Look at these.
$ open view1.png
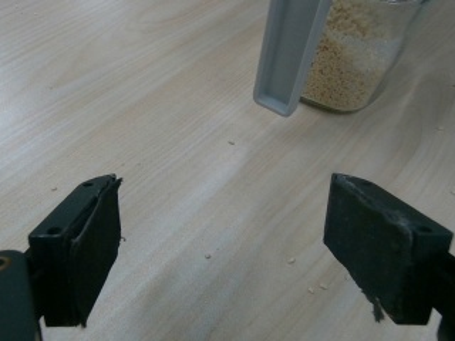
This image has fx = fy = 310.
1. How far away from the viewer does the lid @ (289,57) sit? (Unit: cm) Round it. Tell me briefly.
Looks like 13 centimetres.
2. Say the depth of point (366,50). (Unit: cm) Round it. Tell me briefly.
Roughly 15 centimetres from the viewpoint.
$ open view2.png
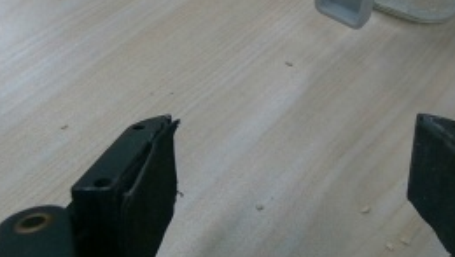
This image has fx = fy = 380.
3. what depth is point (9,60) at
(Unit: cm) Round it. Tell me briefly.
That's 18 centimetres.
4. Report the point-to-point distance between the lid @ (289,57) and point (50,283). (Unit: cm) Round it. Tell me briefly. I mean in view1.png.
Best guess: 12 centimetres.
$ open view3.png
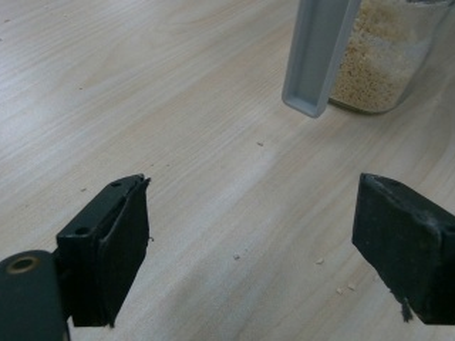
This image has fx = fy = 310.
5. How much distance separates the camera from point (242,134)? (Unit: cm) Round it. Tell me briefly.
Its depth is about 17 centimetres.
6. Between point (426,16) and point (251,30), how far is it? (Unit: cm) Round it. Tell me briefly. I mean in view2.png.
Best guess: 8 centimetres.
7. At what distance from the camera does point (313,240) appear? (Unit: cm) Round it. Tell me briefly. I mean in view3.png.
About 14 centimetres.
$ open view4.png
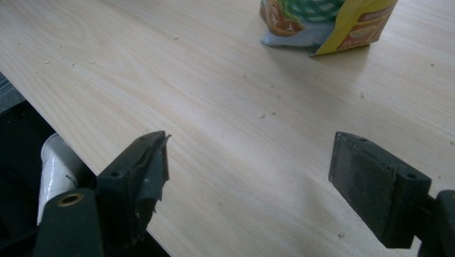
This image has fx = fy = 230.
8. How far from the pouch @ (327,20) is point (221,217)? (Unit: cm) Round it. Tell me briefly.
Straight line: 12 centimetres.
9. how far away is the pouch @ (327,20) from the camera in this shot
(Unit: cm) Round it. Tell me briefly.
Close to 12 centimetres.
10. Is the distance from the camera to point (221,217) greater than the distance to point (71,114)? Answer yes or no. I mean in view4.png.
No.
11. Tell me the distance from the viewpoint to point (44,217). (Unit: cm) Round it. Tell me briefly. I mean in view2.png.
It's about 7 centimetres away.
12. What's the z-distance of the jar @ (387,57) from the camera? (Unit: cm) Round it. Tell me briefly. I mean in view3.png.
That's 15 centimetres.
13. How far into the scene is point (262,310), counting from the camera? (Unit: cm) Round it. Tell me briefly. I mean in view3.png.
Point (262,310) sits about 12 centimetres away.
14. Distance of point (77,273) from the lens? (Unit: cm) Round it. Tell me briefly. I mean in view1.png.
6 centimetres.
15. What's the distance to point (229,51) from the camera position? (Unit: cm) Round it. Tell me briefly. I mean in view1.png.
22 centimetres or so.
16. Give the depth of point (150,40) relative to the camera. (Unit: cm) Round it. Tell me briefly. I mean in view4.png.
About 19 centimetres from the camera.
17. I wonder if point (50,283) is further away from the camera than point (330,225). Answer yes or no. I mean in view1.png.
No.
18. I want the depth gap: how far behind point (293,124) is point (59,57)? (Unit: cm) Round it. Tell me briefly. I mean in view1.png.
Around 3 centimetres deeper.
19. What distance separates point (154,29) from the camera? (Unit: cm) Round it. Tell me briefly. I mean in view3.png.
About 24 centimetres.
